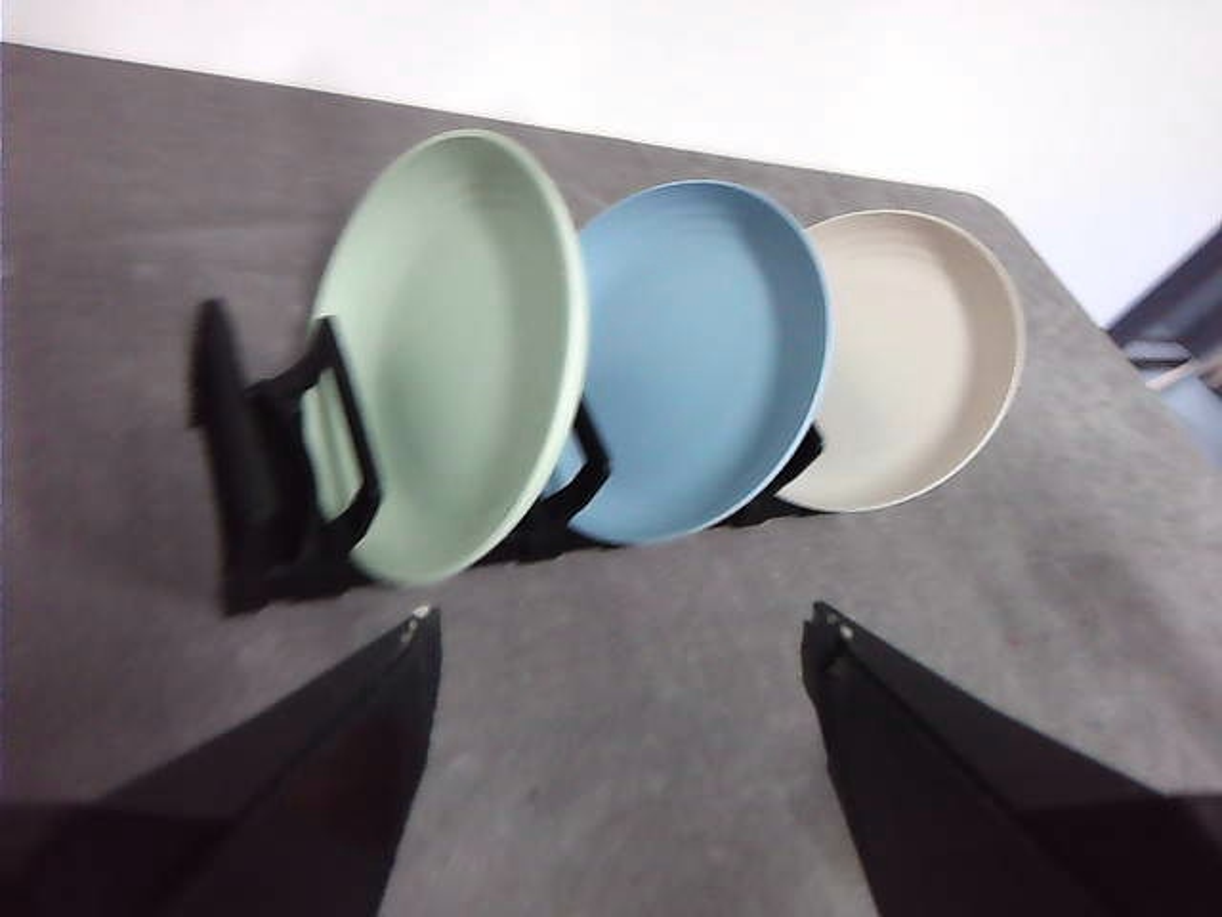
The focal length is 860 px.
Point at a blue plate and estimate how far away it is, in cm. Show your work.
Pixel: (711, 323)
Opposite edges: (699, 528), (708, 182)
Size in pixels = sqrt((708 - 699)^2 + (528 - 182)^2) = 346 px
Actual size: about 19.0 cm
Distance from the camera = focal length * actual size / size in pixels = 860 * 19.0 / 346 = 47.2 cm
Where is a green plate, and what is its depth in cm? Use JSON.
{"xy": [451, 291], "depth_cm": 42.2}
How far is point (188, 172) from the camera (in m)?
0.551
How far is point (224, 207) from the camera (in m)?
0.546
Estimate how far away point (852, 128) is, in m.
0.881
